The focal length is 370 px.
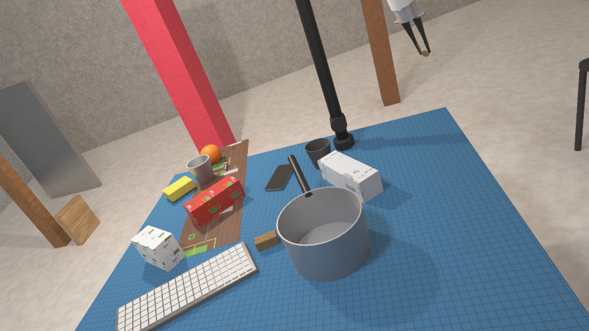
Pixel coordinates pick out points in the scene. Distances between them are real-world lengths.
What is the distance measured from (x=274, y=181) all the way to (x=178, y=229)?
0.344 m

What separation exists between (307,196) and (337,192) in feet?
0.246

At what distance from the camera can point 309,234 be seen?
956 millimetres

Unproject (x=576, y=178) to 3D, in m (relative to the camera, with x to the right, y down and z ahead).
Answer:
(1.298, 0.059, 1.702)

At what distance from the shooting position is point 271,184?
1.218 meters

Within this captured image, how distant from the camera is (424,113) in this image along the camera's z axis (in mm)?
1316

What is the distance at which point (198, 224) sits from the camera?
114.4 centimetres

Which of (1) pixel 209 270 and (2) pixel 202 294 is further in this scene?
(1) pixel 209 270

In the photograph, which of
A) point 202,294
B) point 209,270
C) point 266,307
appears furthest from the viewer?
point 209,270

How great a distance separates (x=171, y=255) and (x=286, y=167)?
47.6 centimetres

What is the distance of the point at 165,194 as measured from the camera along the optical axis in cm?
135.2

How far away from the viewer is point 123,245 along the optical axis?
2455mm

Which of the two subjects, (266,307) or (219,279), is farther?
(219,279)

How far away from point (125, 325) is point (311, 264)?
47.6cm

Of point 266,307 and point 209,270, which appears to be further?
point 209,270

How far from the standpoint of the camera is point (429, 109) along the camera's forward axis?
2.706 m

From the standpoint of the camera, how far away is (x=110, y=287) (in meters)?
1.041

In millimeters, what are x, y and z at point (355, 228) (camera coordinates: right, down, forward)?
(127, 131, 771)

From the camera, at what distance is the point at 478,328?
0.623 metres

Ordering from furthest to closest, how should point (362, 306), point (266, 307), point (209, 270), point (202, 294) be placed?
point (209, 270)
point (202, 294)
point (266, 307)
point (362, 306)

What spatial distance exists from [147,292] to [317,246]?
1.625 ft

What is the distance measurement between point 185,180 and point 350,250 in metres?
0.803

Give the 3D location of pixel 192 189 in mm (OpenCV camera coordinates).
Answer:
(-380, 89, 1374)
